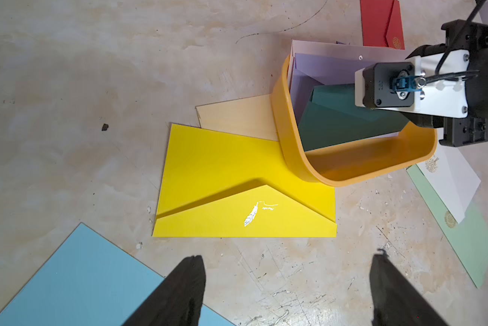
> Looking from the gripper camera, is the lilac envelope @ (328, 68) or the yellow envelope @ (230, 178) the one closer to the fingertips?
the yellow envelope
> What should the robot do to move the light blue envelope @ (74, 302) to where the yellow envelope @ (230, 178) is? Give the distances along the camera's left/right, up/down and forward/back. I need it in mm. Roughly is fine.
right by 116 mm, up by 84 mm and forward by 81 mm
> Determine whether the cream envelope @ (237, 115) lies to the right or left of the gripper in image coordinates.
left
